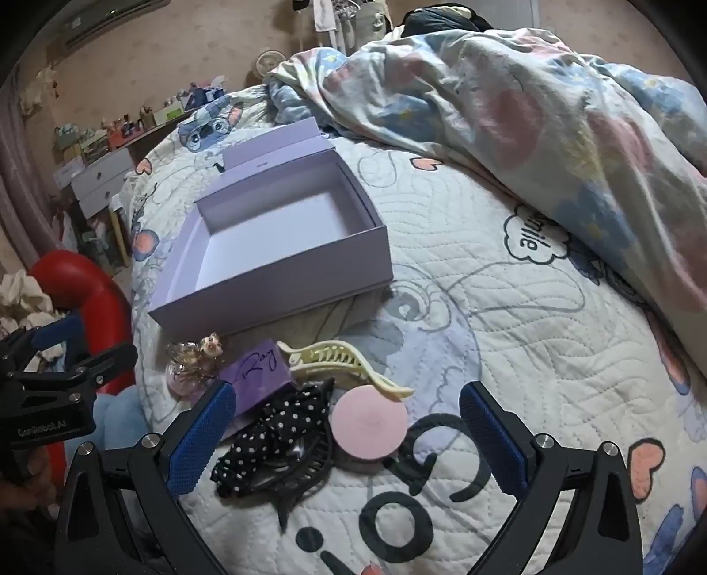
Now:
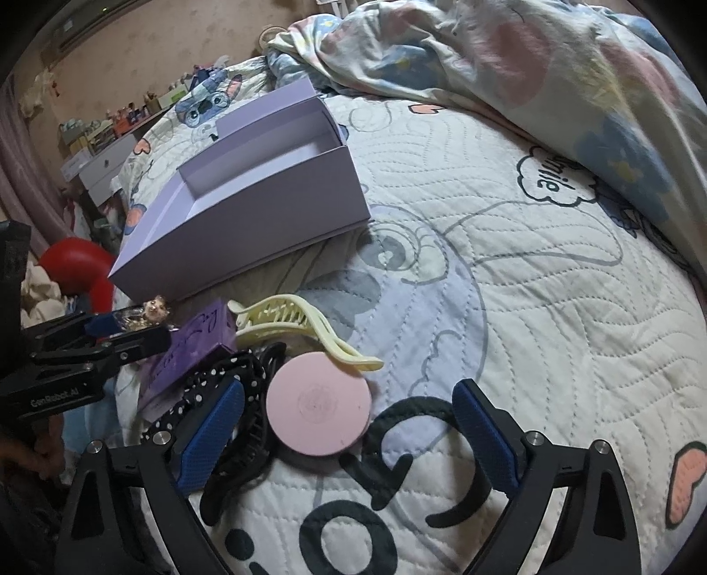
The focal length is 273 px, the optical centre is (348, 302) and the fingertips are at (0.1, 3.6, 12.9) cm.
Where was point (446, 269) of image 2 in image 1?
[449, 319]
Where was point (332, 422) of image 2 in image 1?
[383, 434]
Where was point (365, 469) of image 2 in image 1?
[402, 467]
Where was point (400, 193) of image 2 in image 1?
[412, 254]
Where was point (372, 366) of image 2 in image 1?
[406, 394]
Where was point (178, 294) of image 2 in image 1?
[219, 331]
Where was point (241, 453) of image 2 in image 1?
[310, 465]
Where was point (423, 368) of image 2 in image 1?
[437, 393]
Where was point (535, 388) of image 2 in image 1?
[516, 404]
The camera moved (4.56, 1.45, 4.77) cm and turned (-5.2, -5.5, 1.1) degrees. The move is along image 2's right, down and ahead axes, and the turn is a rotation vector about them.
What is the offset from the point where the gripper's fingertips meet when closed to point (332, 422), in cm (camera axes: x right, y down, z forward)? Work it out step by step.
In image 1: (383, 434)
Lens distortion: small
Without the rotation = (383, 434) rotated by (5.2, 5.5, -1.1) degrees = (410, 406)
Parallax in x = 410 - 332 = 78 px
Pixels from centre = 410 - 348 = 62 px
Depth = (focal length * move right - pixels from centre * move ahead) / parallax = (273 * 4.56 - 62 * 4.77) / 78 = (1244.88 - 295.74) / 78 = 949.14 / 78 = 12.2 cm
Right of the camera: about -0.7 cm
Down from the camera: about 5.7 cm
From the fingertips = (right, down, depth) - fingertips = (-0.7, 5.7, 12.2) - (0.1, 3.6, 12.9) = (-0.8, 2.1, -0.7) cm
If I closed now, would that point be between the fingertips? maybe
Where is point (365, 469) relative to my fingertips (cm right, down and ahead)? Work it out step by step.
In image 1: (402, 467)
Lens distortion: too large to triangulate
Depth by eye: about 11.3 cm
Right of the camera: about 0.8 cm
Down from the camera: about 8.0 cm
From the fingertips = (right, down, depth) - fingertips = (0.8, 8.0, 11.3) - (0.1, 3.6, 12.9) = (0.7, 4.4, -1.6) cm
If I closed now, would that point be between the fingertips? no
